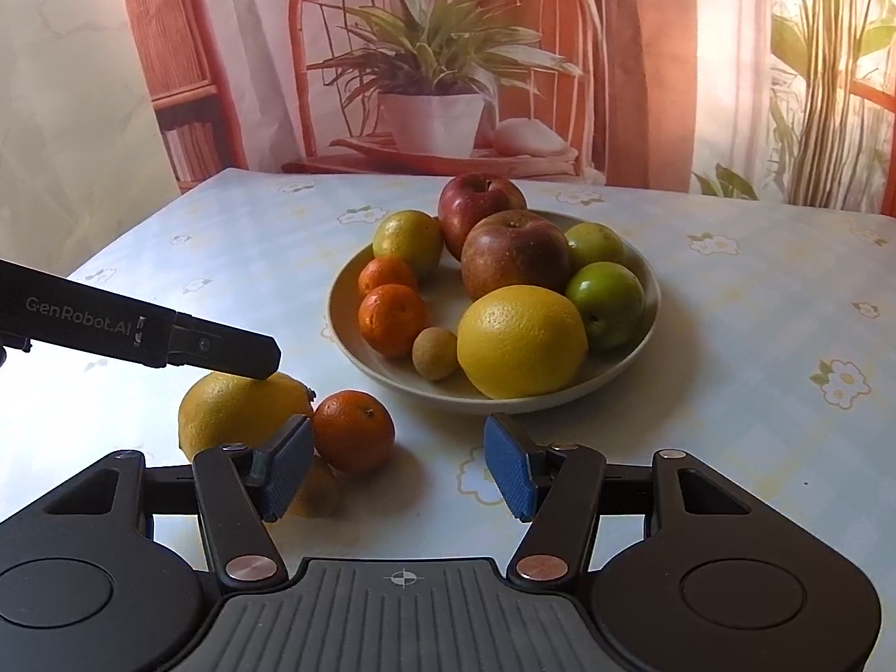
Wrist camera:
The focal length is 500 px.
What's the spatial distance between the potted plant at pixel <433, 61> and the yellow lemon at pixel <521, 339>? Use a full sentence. As the crow flies, the potted plant at pixel <433, 61> to the yellow lemon at pixel <521, 339> is 46.0 centimetres.
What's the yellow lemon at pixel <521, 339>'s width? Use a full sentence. The yellow lemon at pixel <521, 339> has a width of 5.9 centimetres.
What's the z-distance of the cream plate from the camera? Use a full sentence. Seen from the camera, the cream plate lies at a depth of 31.6 centimetres.
